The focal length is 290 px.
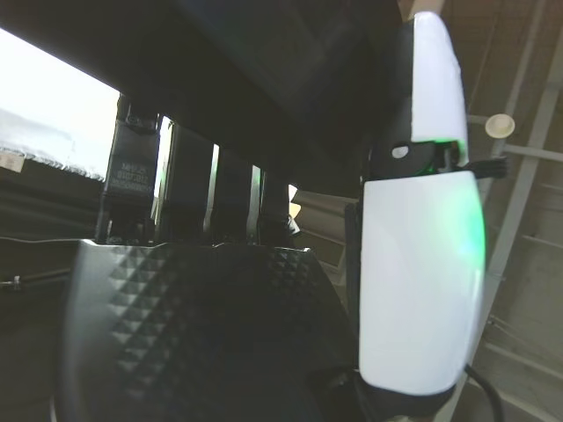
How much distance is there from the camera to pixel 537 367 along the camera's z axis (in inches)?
79.69

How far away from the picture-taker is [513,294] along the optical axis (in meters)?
2.125

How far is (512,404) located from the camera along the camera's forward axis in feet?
6.852

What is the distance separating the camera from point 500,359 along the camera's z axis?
215.5 centimetres

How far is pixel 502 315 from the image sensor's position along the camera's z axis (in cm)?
215.8

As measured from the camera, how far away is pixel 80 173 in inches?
15.31

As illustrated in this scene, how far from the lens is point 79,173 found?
1.273 ft

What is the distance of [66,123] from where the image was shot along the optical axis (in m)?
0.346
